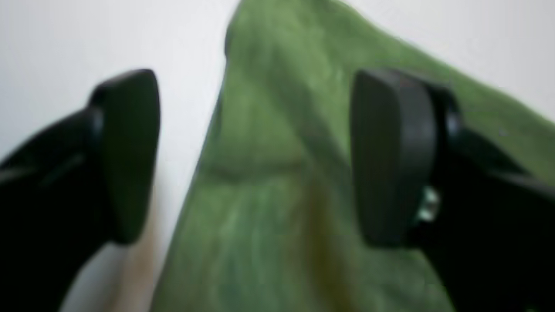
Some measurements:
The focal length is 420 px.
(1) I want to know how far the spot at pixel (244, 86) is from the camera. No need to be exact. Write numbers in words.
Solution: one hundred ninety-nine millimetres
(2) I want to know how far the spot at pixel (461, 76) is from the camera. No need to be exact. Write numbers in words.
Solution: two hundred six millimetres
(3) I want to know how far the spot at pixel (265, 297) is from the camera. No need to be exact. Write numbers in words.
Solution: one hundred ninety-two millimetres
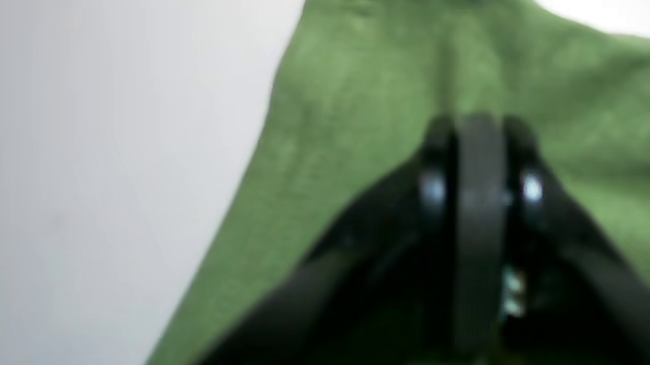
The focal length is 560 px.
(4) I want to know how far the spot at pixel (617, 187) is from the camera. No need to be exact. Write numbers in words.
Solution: one hundred twenty-one millimetres
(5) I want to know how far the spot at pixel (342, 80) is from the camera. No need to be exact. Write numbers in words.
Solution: one hundred forty-eight millimetres
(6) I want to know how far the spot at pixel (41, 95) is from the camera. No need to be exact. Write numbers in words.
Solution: one hundred seventy-nine millimetres
